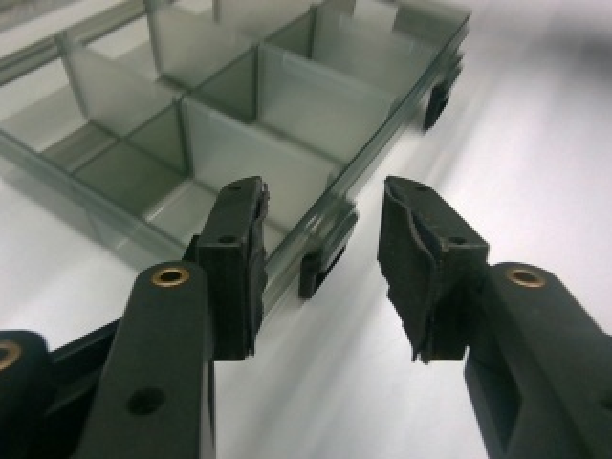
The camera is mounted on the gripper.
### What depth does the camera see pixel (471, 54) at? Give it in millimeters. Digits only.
272

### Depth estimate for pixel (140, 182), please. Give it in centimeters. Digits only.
14.9

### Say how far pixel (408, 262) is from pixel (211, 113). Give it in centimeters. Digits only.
9.1

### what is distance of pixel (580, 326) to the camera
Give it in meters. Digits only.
0.062

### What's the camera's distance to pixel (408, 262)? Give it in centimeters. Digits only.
8.7

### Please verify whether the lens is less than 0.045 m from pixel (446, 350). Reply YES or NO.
NO

